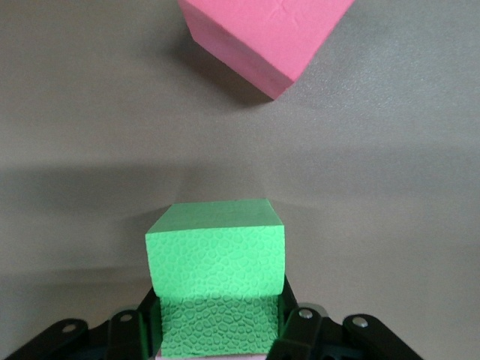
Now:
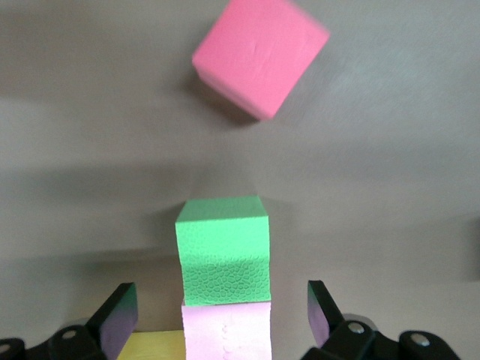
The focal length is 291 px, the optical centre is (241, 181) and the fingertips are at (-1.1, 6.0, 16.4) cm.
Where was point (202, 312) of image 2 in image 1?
out of view
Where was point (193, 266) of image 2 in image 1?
[174, 298]
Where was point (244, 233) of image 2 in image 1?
[248, 252]
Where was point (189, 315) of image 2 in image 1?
out of view
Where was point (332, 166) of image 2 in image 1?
[367, 165]
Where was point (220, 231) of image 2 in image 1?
[213, 248]
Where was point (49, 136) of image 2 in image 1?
out of view
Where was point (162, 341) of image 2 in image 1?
out of view
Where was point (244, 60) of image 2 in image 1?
out of view
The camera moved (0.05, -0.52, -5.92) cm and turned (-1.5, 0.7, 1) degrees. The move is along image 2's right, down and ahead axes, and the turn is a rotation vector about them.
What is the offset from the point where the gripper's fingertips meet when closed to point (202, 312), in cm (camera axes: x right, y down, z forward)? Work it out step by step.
In image 1: out of view, so can't triangulate
Estimated depth ≈ 19.6 cm
Right of the camera = (x − centre x) × depth / focal length = (202 − 241) × 19.6 / 291 = -2.6 cm
Down from the camera = (y − centre y) × depth / focal length = (312 − 181) × 19.6 / 291 = 8.8 cm
From the fingertips = (right, down, depth) − fingertips = (-2.6, 8.8, 19.6) − (-1.1, 6.0, 16.4) = (-1.5, 2.8, 3.2) cm
Between the fingers? no
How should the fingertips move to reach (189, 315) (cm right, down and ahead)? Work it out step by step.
In image 1: out of view, so can't triangulate
Estimated depth ≈ 19.6 cm
Right of the camera = (x − centre x) × depth / focal length = (189 − 241) × 19.6 / 291 = -3.5 cm
Down from the camera = (y − centre y) × depth / focal length = (315 − 181) × 19.6 / 291 = 9.0 cm
From the fingertips = (right, down, depth) − fingertips = (-3.5, 9.0, 19.6) − (-1.1, 6.0, 16.4) = (-2.4, 3.0, 3.2) cm
Between the fingers? no
